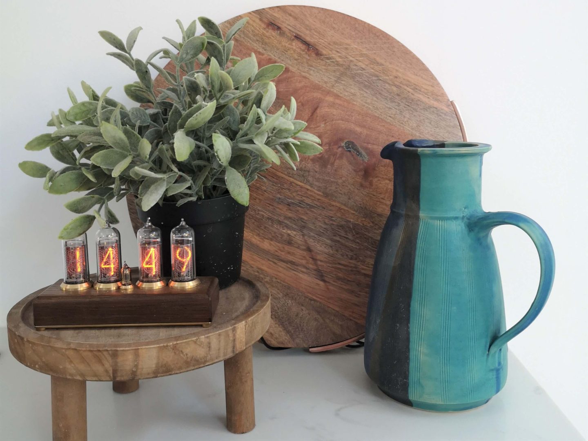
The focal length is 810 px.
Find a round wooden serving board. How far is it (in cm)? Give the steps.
Position in the image: (337, 180)
Endpoints: (306, 347), (351, 17)
Size in the image = √((351 - 306)² + (347 - 17)²) = 333 px
Real size ≈ 34.2 cm
Depth = focal length × real size / size in the image = 810 × 34.2 / 333 = 83.2 cm
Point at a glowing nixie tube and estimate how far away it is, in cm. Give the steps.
Position in the image: (150, 257)
Endpoints: (148, 217), (151, 288)
Size in the image = √((151 - 148)² + (288 - 217)²) = 71 px
Real size ≈ 6.0 cm
Depth = focal length × real size / size in the image = 810 × 6.0 / 71 = 68.5 cm
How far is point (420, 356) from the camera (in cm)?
70.6
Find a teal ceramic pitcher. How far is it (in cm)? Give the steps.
Position in the image: (442, 283)
Endpoints: (439, 410), (444, 142)
Size in the image = √((444 - 439)² + (410 - 142)²) = 268 px
Real size ≈ 23.5 cm
Depth = focal length × real size / size in the image = 810 × 23.5 / 268 = 71.0 cm
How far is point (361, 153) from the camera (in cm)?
83.2
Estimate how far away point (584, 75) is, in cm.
87.5
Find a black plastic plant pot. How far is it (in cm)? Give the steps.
Position in the image: (208, 235)
Endpoints: (137, 207), (241, 256)
Size in the image = √((241 - 137)² + (256 - 207)²) = 115 px
Real size ≈ 10.1 cm
Depth = focal length × real size / size in the image = 810 × 10.1 / 115 = 71.1 cm
